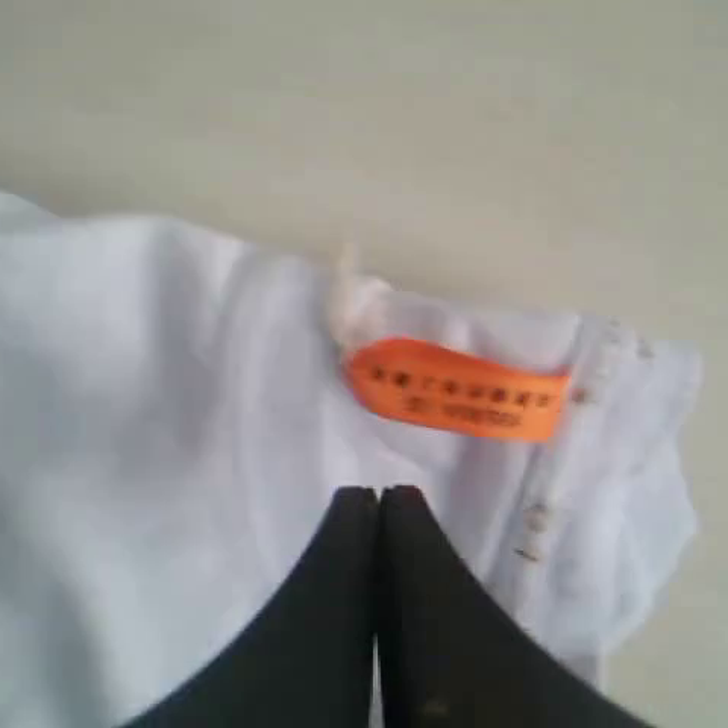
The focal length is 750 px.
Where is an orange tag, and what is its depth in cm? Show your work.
Position in the image: (419, 382)
Opposite edges: (444, 427), (461, 353)
Span in pixels = √((461 − 444)² + (427 − 353)²) = 76 px
True span ≈ 1.9 cm
Distance = focal length × true span ÷ span in pixels = 750 × 1.9 ÷ 76 = 18.8 cm
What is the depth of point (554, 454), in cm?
19.4
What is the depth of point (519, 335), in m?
0.198
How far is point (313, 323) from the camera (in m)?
0.202
